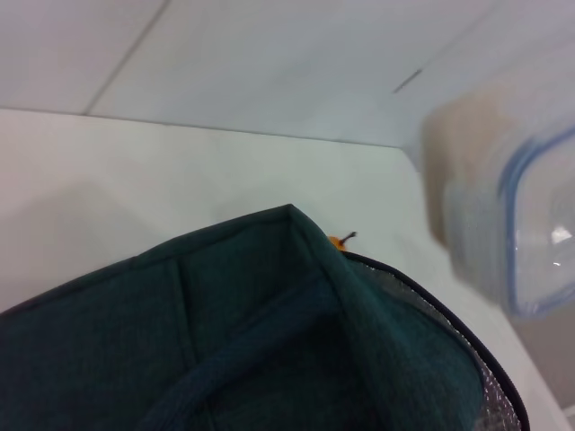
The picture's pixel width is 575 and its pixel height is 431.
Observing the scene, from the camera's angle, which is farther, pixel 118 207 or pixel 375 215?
pixel 375 215

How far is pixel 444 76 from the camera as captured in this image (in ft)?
2.345

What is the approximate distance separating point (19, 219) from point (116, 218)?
74 mm

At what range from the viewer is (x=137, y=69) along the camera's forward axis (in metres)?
0.440

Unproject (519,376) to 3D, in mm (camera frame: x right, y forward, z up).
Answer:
(333, 775, -223)

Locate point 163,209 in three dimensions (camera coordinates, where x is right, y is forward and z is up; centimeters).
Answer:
(-10.2, 47.1, 0.7)

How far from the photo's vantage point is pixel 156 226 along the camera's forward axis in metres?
0.455

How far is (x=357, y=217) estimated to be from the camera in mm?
693

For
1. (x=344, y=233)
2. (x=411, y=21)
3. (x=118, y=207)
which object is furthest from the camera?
(x=344, y=233)

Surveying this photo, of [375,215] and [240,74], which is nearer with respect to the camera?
[240,74]

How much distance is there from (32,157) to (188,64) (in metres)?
0.145

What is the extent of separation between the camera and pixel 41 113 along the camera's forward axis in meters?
0.438

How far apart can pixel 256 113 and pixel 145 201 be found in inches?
7.22

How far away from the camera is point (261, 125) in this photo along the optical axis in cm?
62.1

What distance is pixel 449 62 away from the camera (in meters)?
0.680

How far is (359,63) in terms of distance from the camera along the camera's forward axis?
1.913ft

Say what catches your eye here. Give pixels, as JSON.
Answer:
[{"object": "lunch box", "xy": [512, 206]}]

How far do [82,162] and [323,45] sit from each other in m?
0.247
